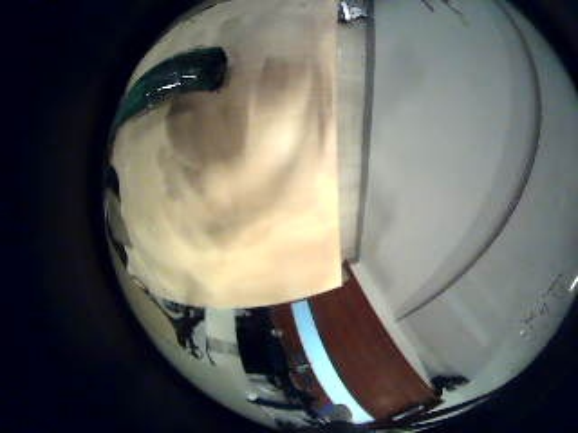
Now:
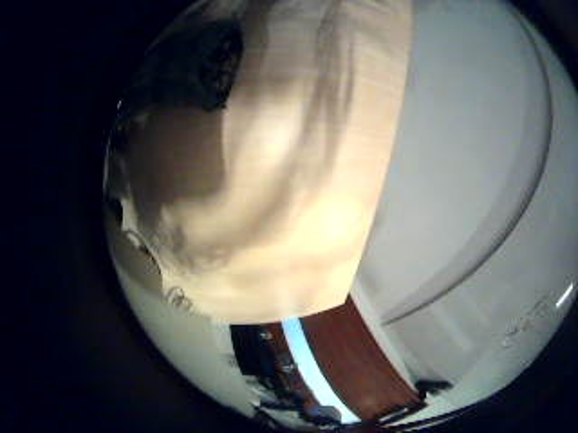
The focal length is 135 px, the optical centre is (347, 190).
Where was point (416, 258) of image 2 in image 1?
[424, 247]
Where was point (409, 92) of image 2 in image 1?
[398, 83]
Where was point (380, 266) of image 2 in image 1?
[390, 259]
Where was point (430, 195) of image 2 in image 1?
[430, 179]
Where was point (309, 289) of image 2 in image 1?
[293, 252]
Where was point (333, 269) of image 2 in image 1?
[310, 227]
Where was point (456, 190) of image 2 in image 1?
[454, 170]
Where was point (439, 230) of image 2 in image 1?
[443, 213]
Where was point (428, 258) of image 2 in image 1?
[436, 245]
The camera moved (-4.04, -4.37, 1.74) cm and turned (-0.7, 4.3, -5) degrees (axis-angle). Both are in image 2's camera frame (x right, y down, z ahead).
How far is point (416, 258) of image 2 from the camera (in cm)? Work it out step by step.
Same point in image 1: (424, 247)
Lens distortion: too large to triangulate
Depth ≈ 59.6 cm
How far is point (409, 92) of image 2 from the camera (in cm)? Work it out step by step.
Same point in image 1: (398, 83)
Lens distortion: too large to triangulate
Depth ≈ 51.0 cm
